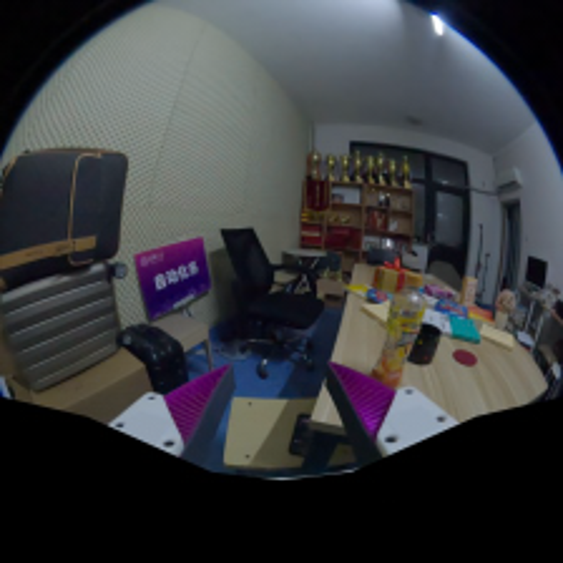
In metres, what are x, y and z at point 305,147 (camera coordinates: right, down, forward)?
(0.386, -2.197, 3.127)

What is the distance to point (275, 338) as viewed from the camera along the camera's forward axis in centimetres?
180.0

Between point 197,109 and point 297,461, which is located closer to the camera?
point 297,461

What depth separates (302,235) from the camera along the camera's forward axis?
136.73 inches

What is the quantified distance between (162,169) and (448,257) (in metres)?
4.076

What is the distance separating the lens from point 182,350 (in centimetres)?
88.2

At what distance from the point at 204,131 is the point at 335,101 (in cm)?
233.0

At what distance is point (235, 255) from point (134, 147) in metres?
0.998

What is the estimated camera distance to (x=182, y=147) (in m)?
1.122

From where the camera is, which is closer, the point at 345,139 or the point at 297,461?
the point at 297,461

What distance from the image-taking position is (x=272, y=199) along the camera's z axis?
2.465 metres

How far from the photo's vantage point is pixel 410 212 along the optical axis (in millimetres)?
2831

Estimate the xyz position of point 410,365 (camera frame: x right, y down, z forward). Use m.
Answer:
(0.309, 0.203, 0.431)

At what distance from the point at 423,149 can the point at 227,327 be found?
408.2 cm

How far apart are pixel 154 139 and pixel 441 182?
4.011 m

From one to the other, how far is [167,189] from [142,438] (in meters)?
1.399

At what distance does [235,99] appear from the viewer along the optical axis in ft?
4.566

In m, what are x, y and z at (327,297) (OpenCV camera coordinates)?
(0.592, 0.220, 2.781)

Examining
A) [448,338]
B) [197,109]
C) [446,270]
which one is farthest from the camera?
[446,270]

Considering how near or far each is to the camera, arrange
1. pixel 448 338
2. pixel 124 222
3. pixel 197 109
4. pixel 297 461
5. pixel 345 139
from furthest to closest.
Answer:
pixel 345 139
pixel 197 109
pixel 124 222
pixel 448 338
pixel 297 461

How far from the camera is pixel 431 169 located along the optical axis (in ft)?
8.967

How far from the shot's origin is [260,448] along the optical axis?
476mm
